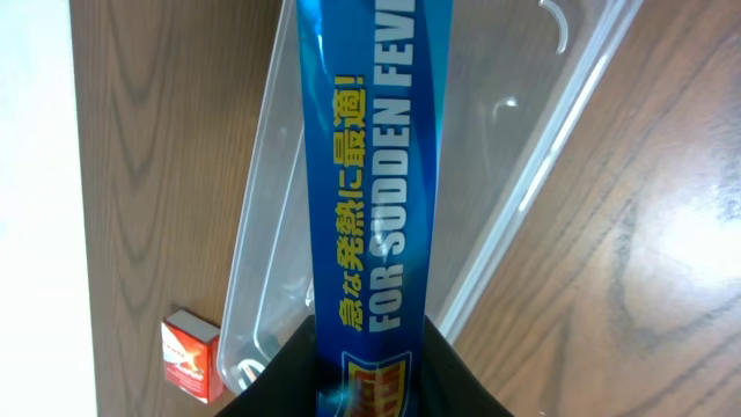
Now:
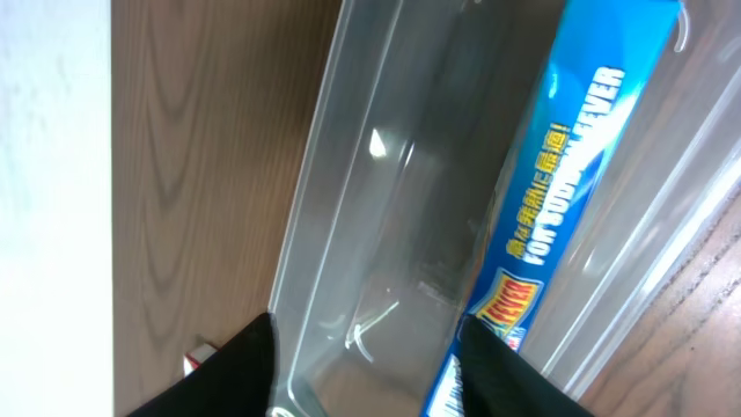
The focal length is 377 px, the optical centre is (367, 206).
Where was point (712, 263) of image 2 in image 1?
[589, 218]
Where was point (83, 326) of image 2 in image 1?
[60, 300]
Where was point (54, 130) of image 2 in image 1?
[18, 111]
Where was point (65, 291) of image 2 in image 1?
[40, 268]
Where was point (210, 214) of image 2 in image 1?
[179, 190]
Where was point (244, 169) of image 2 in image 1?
[209, 148]
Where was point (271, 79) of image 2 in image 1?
[230, 63]
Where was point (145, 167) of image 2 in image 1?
[113, 147]
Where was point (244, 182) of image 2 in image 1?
[210, 159]
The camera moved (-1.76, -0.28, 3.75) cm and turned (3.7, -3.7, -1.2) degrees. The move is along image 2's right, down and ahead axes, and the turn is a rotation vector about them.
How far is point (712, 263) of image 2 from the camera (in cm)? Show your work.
In image 1: (589, 218)
Lens distortion: small
Without the rotation = (589, 218) rotated by (-3.7, 3.7, 1.2) degrees = (624, 249)
Disparity in x = 624 − 712 = -88 px
Pixels from centre = 624 − 367 = 257 px
Depth = (focal length × move right − pixels from centre × move ahead) / disparity = (377 × (-1.76) − 257 × 3.75) / (-88) = (-663.52 − 963.75) / (-88) = -1627.27 / (-88) = 18.5 cm
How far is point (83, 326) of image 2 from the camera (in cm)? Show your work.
In image 1: (60, 300)
Lens distortion: small
Without the rotation = (60, 300) rotated by (-3.7, 3.7, 1.2) degrees = (92, 315)
Disparity in y = 315 − 326 = -11 px
Pixels from centre = 315 − 206 = 109 px
Depth = (focal length × move down − pixels from centre × move ahead) / disparity = (377 × (-0.28) − 109 × 3.75) / (-11) = (-105.56 − 408.75) / (-11) = -514.31 / (-11) = 46.8 cm
